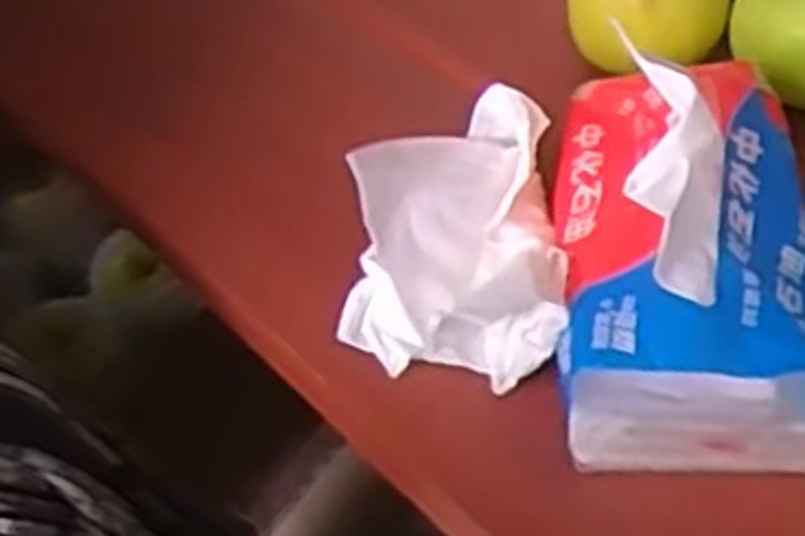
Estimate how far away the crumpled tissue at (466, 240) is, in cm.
49.8
